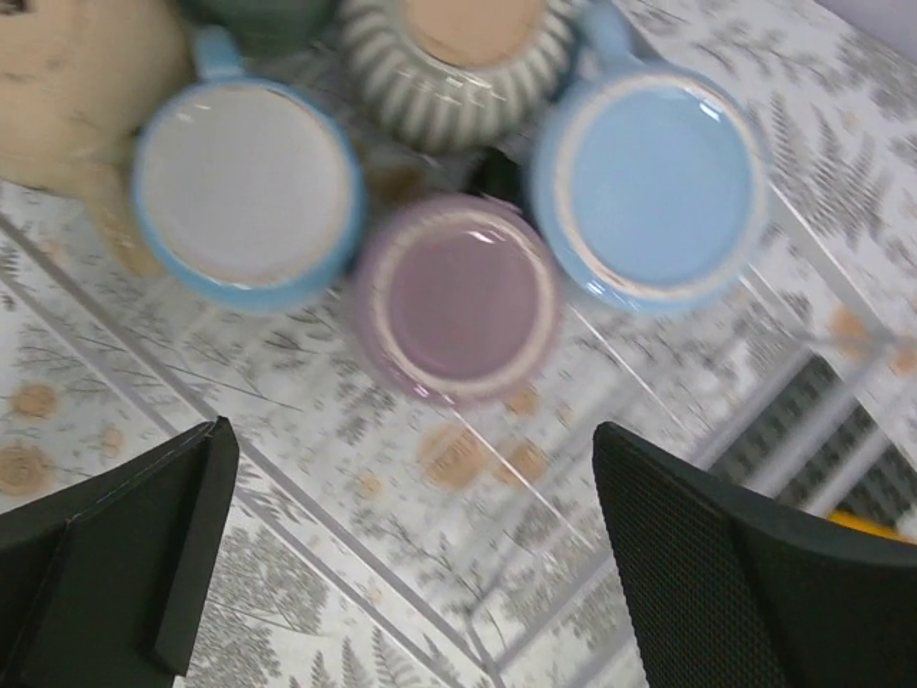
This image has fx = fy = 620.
### If the mauve mug seen at <457, 294> were in the middle of the frame, which direction, left or right, would the camera turn to put the tan mug seen at <40, 86> there instead?
left

### On the horizontal interval spanning the centers of the light blue mug seen at <651, 188> and the ribbed grey-white mug seen at <460, 65>, which end, right or left, is the ribbed grey-white mug seen at <460, 65> at?
left

### If a vertical line is drawn on the image halfway between the mauve mug seen at <457, 294> and the light blue mug seen at <651, 188>, is the light blue mug seen at <651, 188> to its right or left?
right

### Of the ribbed grey-white mug seen at <460, 65> or the tan mug seen at <40, 86>, which one would someone be wrong to call the one on the left in this photo?
the ribbed grey-white mug

### In pixel coordinates where y counts downward from the top row, which of the light blue mug seen at <651, 188> or the mauve mug seen at <457, 294> has the larger y value?
the mauve mug

